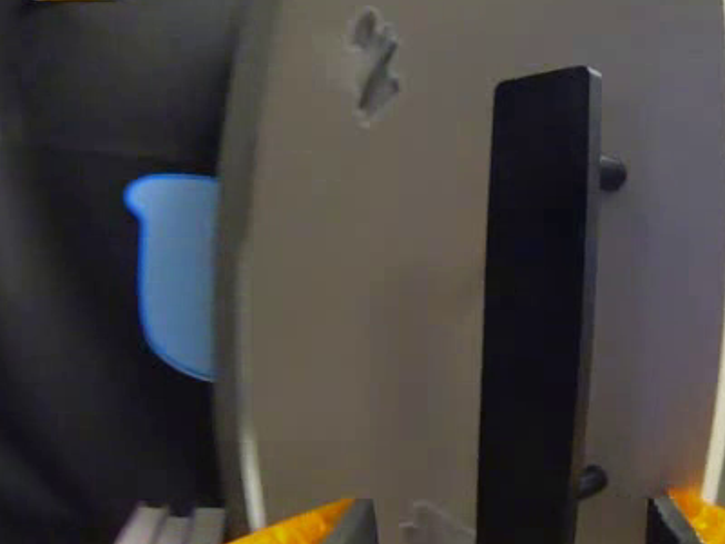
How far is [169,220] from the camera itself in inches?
31.42

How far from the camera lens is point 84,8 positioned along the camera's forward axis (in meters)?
0.723

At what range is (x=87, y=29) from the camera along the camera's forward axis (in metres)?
0.730

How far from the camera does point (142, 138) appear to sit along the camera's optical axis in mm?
776

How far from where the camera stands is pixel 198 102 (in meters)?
0.788

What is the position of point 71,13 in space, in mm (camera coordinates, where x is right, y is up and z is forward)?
(-469, 412, 718)

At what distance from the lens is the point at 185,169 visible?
79.6 cm

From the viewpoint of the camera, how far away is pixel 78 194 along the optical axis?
0.761 m

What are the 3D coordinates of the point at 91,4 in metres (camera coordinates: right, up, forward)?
(-0.440, 0.430, 0.726)

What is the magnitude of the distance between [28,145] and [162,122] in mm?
213

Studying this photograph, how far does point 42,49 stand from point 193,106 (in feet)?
0.887

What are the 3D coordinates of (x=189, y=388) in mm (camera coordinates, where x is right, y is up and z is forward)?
(-264, -195, 825)

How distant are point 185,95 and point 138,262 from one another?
0.274 metres

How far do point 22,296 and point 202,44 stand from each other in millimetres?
487

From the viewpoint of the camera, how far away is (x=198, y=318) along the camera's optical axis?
0.819 meters

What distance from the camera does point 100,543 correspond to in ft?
2.649
